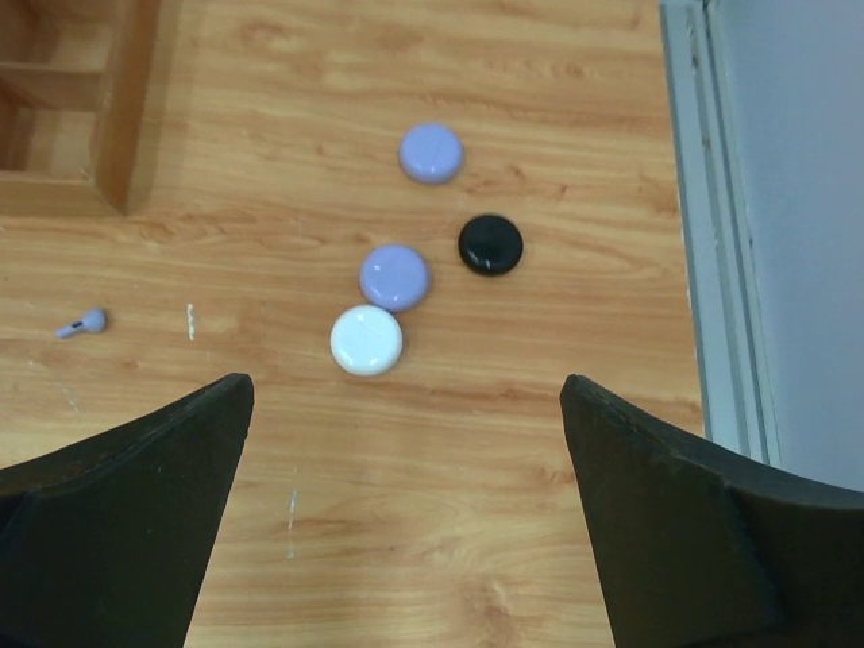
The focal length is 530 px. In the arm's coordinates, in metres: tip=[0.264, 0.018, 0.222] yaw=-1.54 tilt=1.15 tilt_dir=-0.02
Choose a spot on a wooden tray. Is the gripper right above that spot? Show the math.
Wooden tray: at (76, 57)
Spot straight below the gripper: (380, 438)
Gap right in the picture ≈ -0.250 m
Gap up in the picture ≈ 0.292 m
Picture right, in the arm's axes = (cos(yaw), sin(yaw)) = (cos(-1.54), sin(-1.54)) = (0.031, -1.000)
Picture up, in the arm's axes = (-sin(yaw), cos(yaw)) = (1.000, 0.031)
Move = gap right × picture right + gap up × picture up = -0.250 × (0.031, -1.000) + 0.292 × (1.000, 0.031) = (0.284, 0.259) m
Target = tip + move = (0.264, 0.018) + (0.284, 0.259) = (0.548, 0.277) m
Length of the move = √(0.284² + 0.259²) = 0.384 m
Lined up (within 0.02 m)? 0.384 ≥ 0.02, so no
